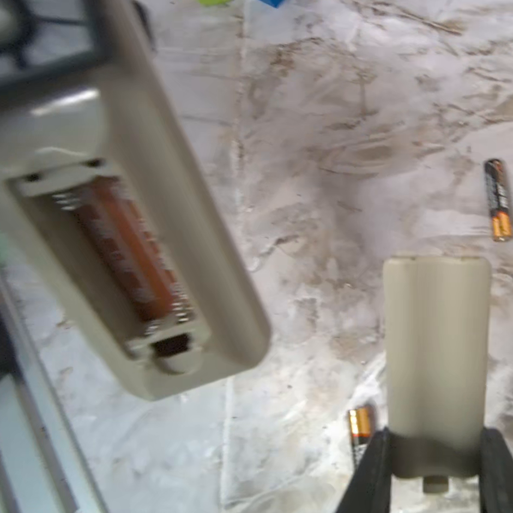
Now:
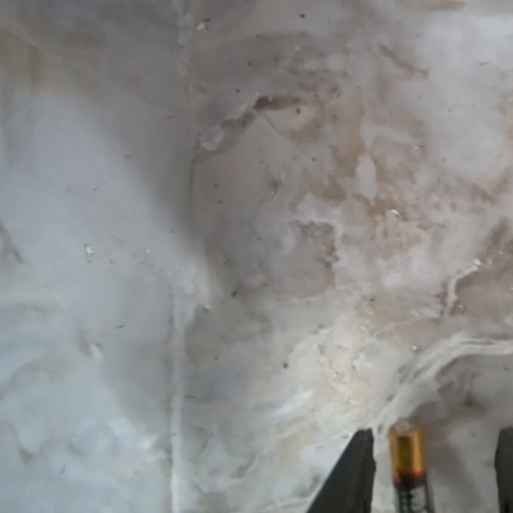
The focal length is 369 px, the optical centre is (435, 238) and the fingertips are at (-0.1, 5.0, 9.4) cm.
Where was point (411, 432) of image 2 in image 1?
[358, 410]
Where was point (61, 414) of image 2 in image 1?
[160, 442]
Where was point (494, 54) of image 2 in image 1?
[394, 194]
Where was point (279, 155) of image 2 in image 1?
[287, 266]
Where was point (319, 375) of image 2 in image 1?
[308, 389]
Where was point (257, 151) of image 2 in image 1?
[275, 266]
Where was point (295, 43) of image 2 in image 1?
[295, 208]
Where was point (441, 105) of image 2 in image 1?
[369, 224]
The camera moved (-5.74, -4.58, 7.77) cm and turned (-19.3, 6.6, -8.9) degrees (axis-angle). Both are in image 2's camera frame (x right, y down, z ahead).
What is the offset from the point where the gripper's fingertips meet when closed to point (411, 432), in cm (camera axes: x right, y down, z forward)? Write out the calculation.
In image 1: (358, 410)
Lens distortion: small
Corrected for the turn = (358, 410) rotated by (19.3, -6.6, 8.9) degrees = (306, 262)
Disparity in y = 262 − 432 = -170 px
Pixels from centre = 262 − 238 = 24 px
Depth = (focal length × move down − pixels from centre × move ahead) / disparity = (369 × (-4.58) − 24 × 7.77) / (-170) = (-1690.02 − 186.48) / (-170) = -1876.5 / (-170) = 11.0 cm
Right of the camera ≈ -0.7 cm
Down from the camera ≈ 5.5 cm
Offset = (right, down, depth) − fingertips = (-0.7, 5.5, 11.0) − (-0.1, 5.0, 9.4) = (-0.6, 0.5, 1.6) cm
Between the fingers? maybe
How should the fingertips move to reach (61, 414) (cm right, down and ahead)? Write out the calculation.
In image 1: (160, 442)
Lens distortion: small
Corrected for the turn = (160, 442) rotated by (19.3, -6.6, 8.9) degrees = (102, 267)
Disparity in y = 267 − 414 = -147 px
Pixels from centre = 267 − 238 = 29 px
Depth = (focal length × move down − pixels from centre × move ahead) / disparity = (369 × (-4.58) − 29 × 7.77) / (-147) = (-1690.02 − 225.33) / (-147) = -1915.35 / (-147) = 13.0 cm
Right of the camera ≈ -13.2 cm
Down from the camera ≈ 5.8 cm
Offset = (right, down, depth) − fingertips = (-13.2, 5.8, 13.0) − (-0.1, 5.0, 9.4) = (-13.1, 0.8, 3.6) cm
Between the fingers? no
